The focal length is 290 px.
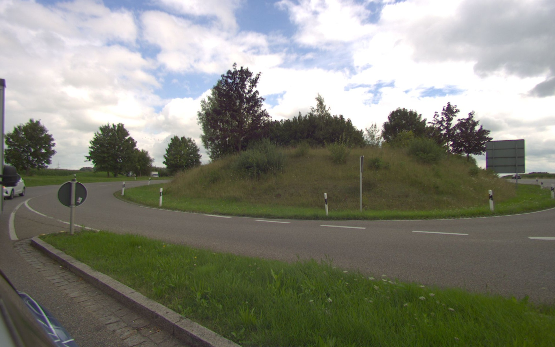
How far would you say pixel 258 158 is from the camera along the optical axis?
2147 cm

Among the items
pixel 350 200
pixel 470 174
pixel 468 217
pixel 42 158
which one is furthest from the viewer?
pixel 42 158

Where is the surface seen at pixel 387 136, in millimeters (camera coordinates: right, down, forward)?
(19140, -5866, 48348)

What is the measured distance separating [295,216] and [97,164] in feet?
182

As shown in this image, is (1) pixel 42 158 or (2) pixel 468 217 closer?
(2) pixel 468 217

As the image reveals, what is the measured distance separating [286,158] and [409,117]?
104ft

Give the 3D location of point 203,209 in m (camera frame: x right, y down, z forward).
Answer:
(-3.79, 1.97, 15.66)

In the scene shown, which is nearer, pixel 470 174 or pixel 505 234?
pixel 505 234

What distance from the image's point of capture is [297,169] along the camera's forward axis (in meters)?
21.0

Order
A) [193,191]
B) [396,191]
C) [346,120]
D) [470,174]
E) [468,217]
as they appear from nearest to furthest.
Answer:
[468,217] < [396,191] < [193,191] < [470,174] < [346,120]

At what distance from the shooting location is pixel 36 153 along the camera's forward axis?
4106 cm

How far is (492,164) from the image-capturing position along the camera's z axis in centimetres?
3545

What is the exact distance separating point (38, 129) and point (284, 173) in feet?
132

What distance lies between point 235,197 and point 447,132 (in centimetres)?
2447

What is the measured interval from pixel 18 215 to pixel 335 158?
17.8 meters

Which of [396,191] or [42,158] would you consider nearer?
[396,191]

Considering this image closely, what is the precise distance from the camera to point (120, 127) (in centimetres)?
6056

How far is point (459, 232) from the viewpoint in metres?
8.40

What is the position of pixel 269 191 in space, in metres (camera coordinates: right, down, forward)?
(-0.21, 1.19, 18.50)

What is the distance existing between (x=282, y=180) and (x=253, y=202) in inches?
118

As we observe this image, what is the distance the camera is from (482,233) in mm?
8034

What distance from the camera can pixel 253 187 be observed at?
63.5 ft

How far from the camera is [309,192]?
1782 cm
